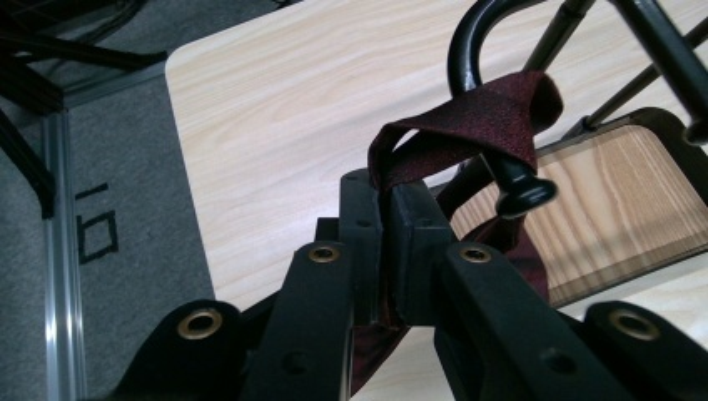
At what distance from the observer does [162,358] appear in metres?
0.055

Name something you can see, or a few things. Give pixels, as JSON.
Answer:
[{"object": "knobbed black peg", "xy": [525, 196]}]

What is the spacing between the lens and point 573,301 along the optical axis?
23.2cm

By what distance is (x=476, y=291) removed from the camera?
6.6 cm

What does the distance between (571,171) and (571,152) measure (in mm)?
14

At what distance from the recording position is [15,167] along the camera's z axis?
42.14 inches

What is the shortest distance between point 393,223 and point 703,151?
288 mm

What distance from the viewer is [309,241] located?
27.4 centimetres

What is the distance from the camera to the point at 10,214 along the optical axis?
102.2 centimetres

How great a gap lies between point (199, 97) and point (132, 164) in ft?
2.844

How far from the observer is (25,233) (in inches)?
39.41

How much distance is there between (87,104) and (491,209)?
1305mm

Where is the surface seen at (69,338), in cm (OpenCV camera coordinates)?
(-71.1, 34.3, 89.7)

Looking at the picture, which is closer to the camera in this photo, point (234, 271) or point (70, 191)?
point (234, 271)

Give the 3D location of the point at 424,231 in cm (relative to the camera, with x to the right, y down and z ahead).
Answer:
(1.7, 0.7, 8.5)

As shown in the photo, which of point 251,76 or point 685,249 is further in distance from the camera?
point 251,76

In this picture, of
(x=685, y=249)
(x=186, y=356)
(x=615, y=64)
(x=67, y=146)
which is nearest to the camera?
(x=186, y=356)

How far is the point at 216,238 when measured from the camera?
282 mm
